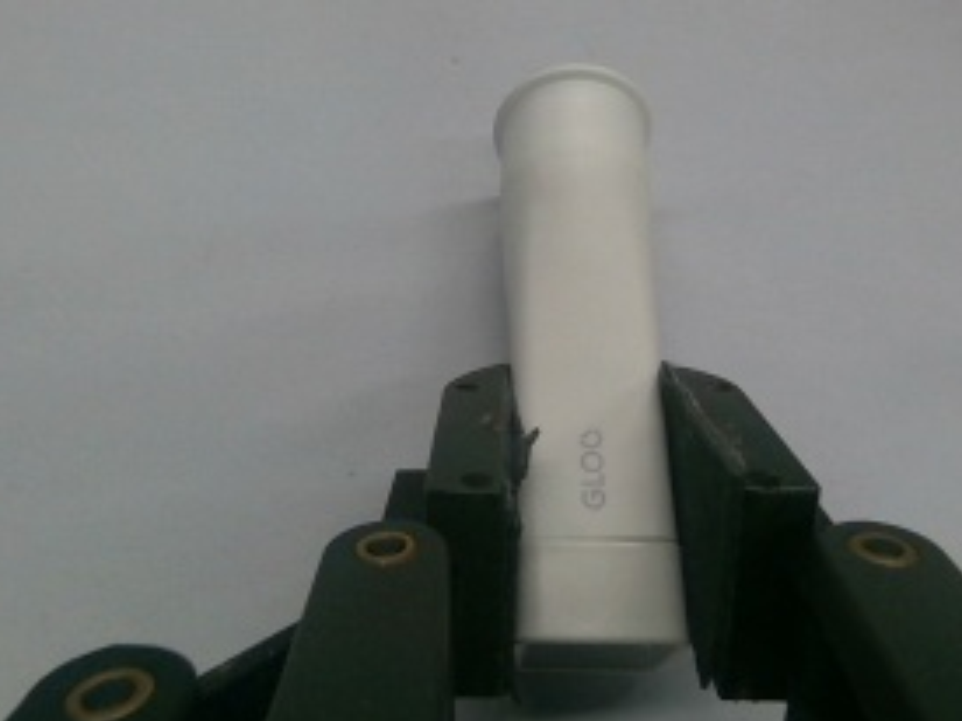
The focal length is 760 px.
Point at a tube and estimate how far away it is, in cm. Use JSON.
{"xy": [585, 351], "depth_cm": 8.9}
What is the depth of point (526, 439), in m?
0.09
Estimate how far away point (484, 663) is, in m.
0.08
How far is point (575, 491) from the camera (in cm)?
8.3
